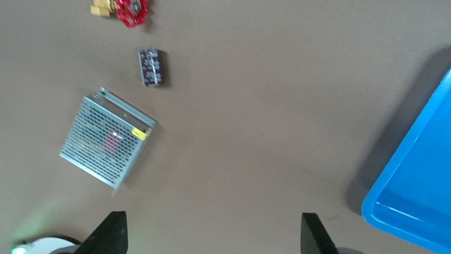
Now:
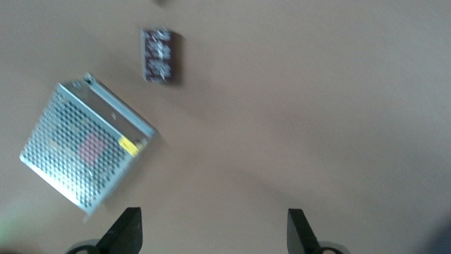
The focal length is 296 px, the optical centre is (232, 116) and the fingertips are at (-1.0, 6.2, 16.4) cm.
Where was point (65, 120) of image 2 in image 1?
[91, 122]
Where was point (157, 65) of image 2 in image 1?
[152, 75]
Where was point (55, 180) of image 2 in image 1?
[88, 167]
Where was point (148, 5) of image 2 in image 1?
[140, 34]
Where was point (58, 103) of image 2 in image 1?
[85, 110]
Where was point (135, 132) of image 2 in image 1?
[142, 124]
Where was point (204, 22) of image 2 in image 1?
[180, 41]
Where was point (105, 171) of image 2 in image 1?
[124, 154]
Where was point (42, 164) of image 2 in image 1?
[77, 156]
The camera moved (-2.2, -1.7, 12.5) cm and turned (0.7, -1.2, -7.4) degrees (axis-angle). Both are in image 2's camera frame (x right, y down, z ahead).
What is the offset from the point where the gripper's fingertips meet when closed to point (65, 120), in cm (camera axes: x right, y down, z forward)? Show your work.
Same point in image 1: (91, 122)
Lens distortion: small
With the camera's turn undone = (91, 122) rotated by (-0.7, 1.2, 7.4) degrees = (99, 108)
Shift in x = 99 - 65 = 34 px
Pixels from centre = 99 - 232 = -133 px
Depth = (focal length · move right - pixels from centre · move ahead) / shift = (296 · (-2.2) - (-133) · 12.5) / 34 = (-651.2 - (-1662.5)) / 34 = 1011.3 / 34 = 29.7 cm
Right of the camera = (x - centre x) · depth / focal length = (65 - 232) · 29.7 / 296 = -16.8 cm
Down from the camera = (y - centre y) · depth / focal length = (120 - 116) · 29.7 / 296 = 0.4 cm
From the fingertips = (right, down, depth) - fingertips = (-16.8, 0.4, 29.7) - (-1.0, 6.2, 16.4) = (-15.8, -5.8, 13.3) cm
If I closed now, would that point be between the fingertips? no
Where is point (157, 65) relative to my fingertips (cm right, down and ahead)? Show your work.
Same point in image 1: (152, 75)
Lens distortion: small
With the camera's turn undone = (152, 75) rotated by (-0.7, 1.2, 7.4) degrees = (164, 69)
Shift in x = 164 - 157 = 7 px, too small to triangulate
Depth by eye ≈ 26.9 cm
Right of the camera = (x - centre x) · depth / focal length = (157 - 232) · 26.9 / 296 = -6.8 cm
Down from the camera = (y - centre y) · depth / focal length = (65 - 116) · 26.9 / 296 = -4.6 cm
From the fingertips = (right, down, depth) - fingertips = (-6.8, -4.6, 26.9) - (-1.0, 6.2, 16.4) = (-5.8, -10.8, 10.5) cm
If I closed now, would that point be between the fingertips? no
